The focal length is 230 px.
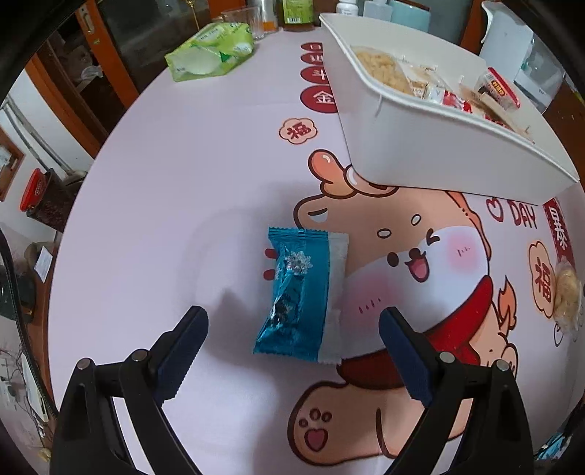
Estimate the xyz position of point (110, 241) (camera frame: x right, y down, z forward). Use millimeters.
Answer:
(-166, -6, 158)

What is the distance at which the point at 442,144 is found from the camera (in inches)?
4.07

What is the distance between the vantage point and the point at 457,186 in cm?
14.7

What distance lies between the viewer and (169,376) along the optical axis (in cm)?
6.5

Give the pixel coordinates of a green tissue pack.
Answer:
[208,51]

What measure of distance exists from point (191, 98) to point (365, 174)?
9.65 inches

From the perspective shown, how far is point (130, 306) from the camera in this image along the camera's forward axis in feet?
0.451

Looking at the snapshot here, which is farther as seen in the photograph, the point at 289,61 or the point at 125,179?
the point at 289,61

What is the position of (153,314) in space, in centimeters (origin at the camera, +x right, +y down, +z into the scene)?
(-9.9, 4.8, 13.5)

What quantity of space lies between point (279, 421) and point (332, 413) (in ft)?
0.107

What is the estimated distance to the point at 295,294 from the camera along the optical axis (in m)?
0.117

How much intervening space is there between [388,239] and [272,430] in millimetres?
149

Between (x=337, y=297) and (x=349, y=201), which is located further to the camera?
(x=349, y=201)

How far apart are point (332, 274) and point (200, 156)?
157mm

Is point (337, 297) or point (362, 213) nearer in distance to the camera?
point (337, 297)

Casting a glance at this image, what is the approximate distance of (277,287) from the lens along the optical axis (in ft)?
0.398

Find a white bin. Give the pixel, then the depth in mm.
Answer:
(439, 154), 113 mm

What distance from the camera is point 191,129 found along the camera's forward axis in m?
0.199

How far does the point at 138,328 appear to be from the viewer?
13.2cm
